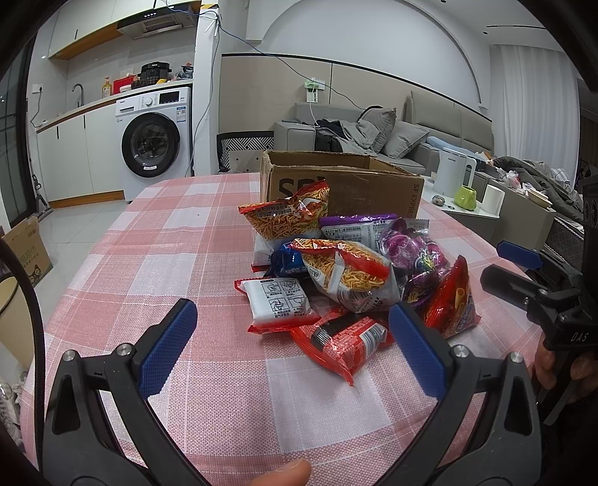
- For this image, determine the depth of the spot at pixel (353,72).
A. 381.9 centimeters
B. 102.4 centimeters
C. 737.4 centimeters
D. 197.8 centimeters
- D
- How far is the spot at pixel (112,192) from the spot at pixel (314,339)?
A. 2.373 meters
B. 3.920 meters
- A
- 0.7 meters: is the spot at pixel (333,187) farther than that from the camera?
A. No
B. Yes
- A
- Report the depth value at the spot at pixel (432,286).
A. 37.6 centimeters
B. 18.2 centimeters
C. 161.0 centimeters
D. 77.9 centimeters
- B
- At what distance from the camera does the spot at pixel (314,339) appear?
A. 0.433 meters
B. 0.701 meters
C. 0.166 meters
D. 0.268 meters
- C
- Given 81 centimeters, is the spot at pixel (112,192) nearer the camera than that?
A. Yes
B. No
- B
